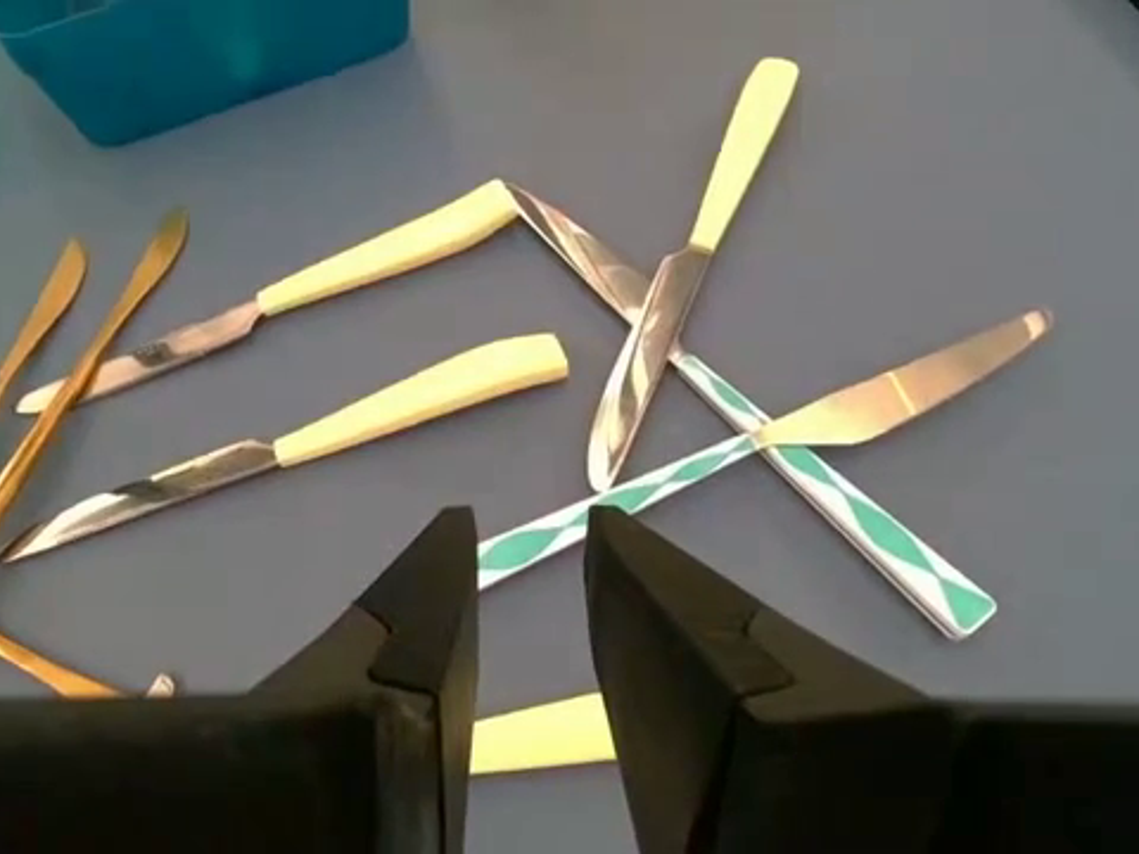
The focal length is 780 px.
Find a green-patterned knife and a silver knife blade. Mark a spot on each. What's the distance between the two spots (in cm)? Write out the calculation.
Green-patterned knife: pixel (891, 399), depth ≈ 25.7 cm
Silver knife blade: pixel (243, 461), depth ≈ 28.1 cm
Offset across the image ≈ 22.3 cm
Depth offset = 28.1 − 25.7 = 2.4 cm
Straight-line distance = √(offset across the image² + depth offset²) = √(22.3² + 2.4²) = 22.4 cm
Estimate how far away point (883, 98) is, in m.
0.33
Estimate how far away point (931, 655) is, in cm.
22.5
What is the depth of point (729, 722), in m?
0.06
